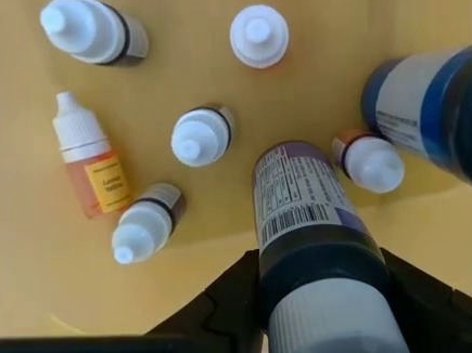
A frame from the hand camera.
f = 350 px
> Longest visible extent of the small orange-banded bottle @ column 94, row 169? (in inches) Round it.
It comes to about 2 inches.
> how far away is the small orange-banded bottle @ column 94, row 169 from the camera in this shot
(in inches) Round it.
Looks like 5 inches.
